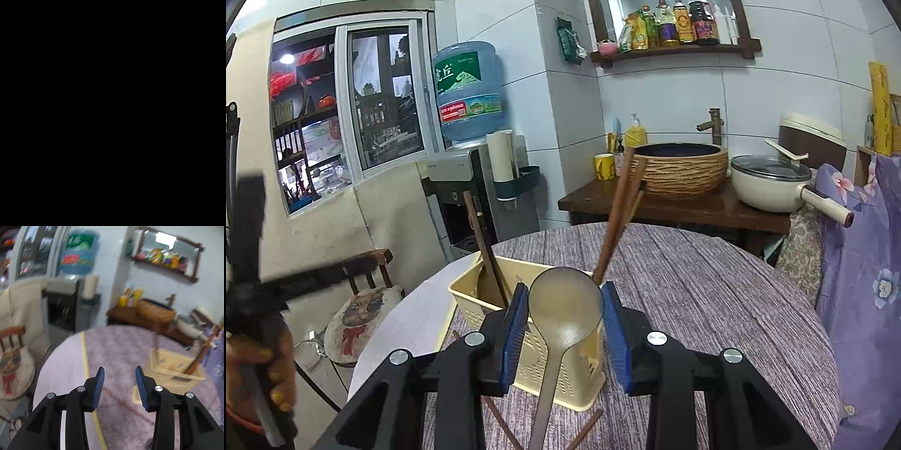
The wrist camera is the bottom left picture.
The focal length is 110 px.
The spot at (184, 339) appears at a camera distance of 0.710 meters.
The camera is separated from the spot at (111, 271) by 0.733 meters.
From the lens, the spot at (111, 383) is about 0.301 meters away.
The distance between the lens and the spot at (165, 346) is 0.535 meters.
